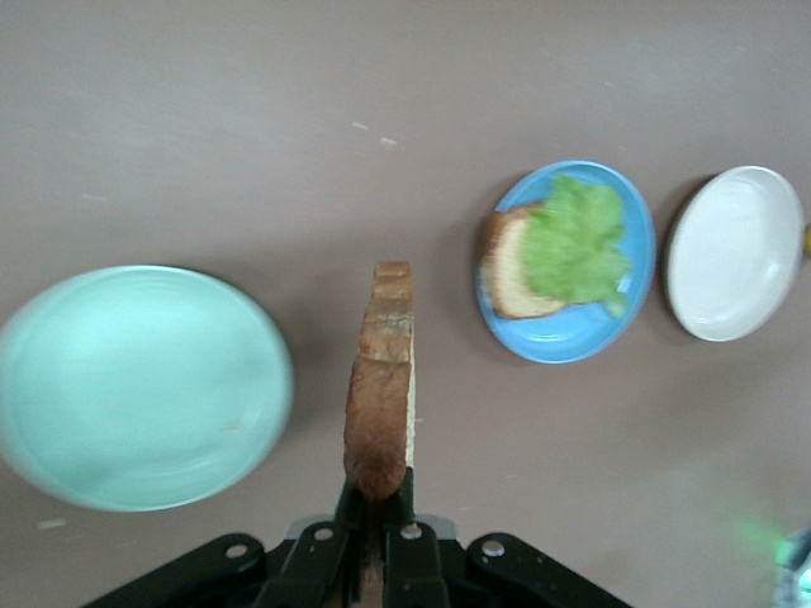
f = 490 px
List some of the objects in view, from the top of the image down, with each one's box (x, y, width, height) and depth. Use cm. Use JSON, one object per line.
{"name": "blue plate", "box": [475, 160, 180, 204], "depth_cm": 51.7}
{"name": "white plate", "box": [667, 166, 138, 176], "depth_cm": 58.3}
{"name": "green lettuce leaf", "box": [523, 175, 108, 143], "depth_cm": 47.8}
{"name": "blue plate", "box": [0, 266, 293, 246], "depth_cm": 38.7}

